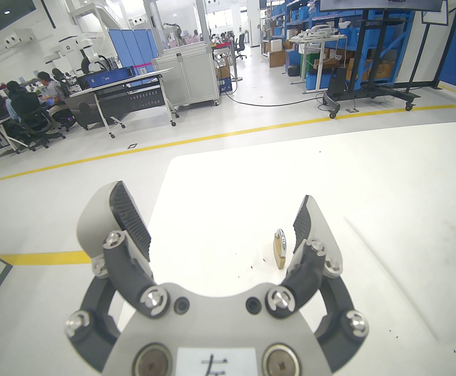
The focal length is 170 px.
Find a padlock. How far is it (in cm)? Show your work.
Location: (281, 249)
Endpoints: (279, 228), (279, 269)
Size in the image = 269 − 228 = 41 px
Real size ≈ 6.3 cm
Depth = focal length × real size / size in the image = 170 × 6.3 / 41 = 26.1 cm
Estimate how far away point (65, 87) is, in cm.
293.6
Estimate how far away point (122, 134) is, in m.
2.67
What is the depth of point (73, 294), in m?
0.99
